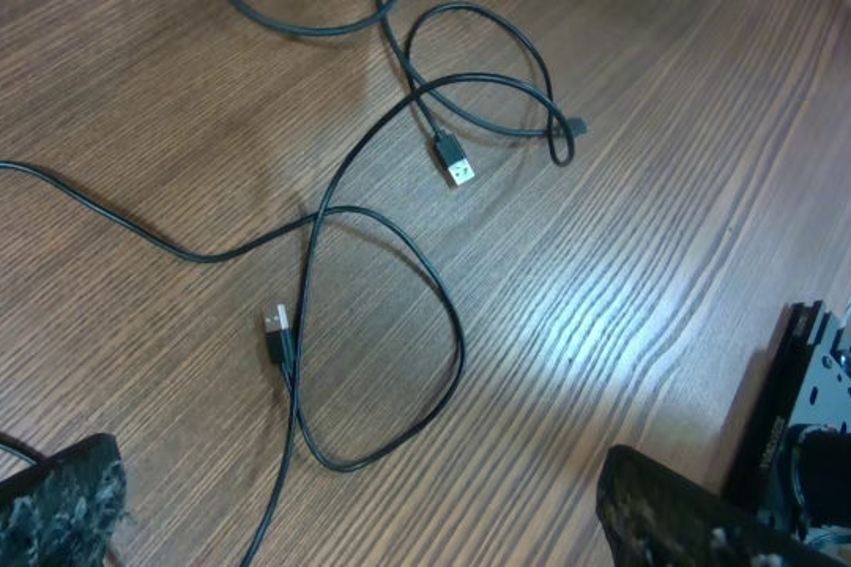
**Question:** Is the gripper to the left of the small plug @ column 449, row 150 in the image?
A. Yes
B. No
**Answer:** A

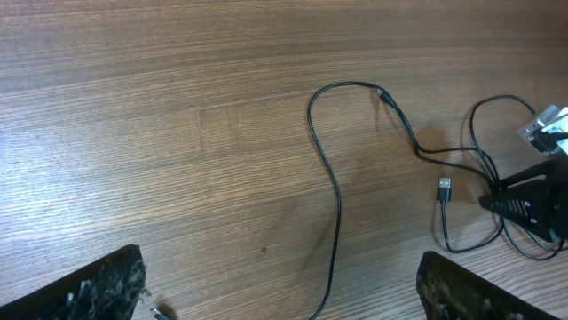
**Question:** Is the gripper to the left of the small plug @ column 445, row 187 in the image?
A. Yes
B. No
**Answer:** A

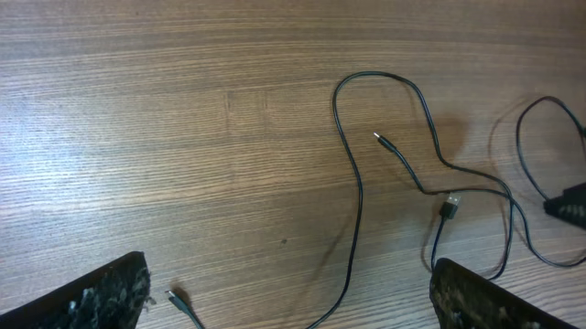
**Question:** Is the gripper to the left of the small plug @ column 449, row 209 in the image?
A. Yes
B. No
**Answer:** A

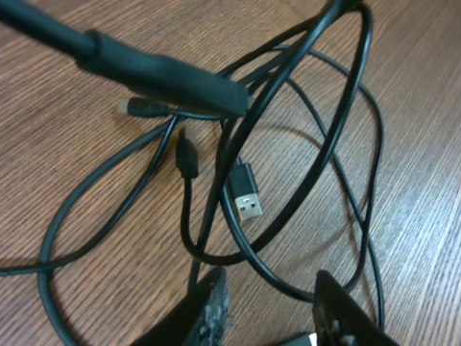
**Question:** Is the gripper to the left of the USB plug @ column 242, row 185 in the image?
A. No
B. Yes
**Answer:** A

